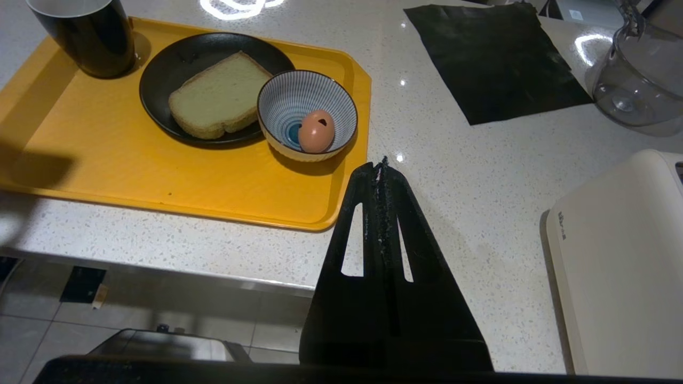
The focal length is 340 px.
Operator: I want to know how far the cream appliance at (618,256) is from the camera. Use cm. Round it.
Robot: 31
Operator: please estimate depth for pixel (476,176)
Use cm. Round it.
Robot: 48
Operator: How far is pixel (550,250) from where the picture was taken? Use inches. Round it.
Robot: 16
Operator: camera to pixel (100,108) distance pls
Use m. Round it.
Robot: 0.44
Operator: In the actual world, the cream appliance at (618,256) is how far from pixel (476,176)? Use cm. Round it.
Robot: 19
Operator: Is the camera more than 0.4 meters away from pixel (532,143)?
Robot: yes
